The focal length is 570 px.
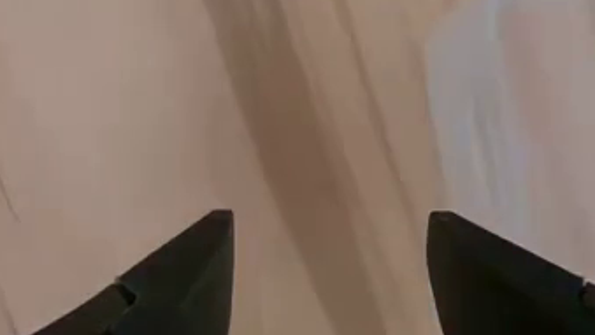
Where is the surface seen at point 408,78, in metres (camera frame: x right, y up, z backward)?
(0.044, 0.036, -0.232)

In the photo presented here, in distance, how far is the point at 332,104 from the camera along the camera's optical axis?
0.23m

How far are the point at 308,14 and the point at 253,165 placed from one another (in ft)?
0.21

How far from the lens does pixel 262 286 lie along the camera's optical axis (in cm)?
23.7

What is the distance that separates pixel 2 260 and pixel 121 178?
5.7cm

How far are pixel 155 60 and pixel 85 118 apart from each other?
1.40 inches

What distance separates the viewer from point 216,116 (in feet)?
0.74

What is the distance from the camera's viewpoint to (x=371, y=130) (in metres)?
0.23

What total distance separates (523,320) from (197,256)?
45mm

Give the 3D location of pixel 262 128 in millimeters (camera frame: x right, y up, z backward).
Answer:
(-14, 16, -229)

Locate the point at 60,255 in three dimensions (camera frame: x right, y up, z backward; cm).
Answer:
(-9.4, -3.5, -22.7)

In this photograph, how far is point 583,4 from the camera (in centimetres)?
22.9

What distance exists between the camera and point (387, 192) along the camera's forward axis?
9.32 inches

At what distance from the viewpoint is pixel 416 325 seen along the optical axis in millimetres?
245

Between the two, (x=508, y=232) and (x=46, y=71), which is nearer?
(x=46, y=71)

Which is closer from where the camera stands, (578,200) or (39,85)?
(39,85)

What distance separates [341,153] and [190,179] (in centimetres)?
6.1

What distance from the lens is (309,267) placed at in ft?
0.78

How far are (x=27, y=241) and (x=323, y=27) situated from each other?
144 mm

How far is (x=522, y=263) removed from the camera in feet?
0.28
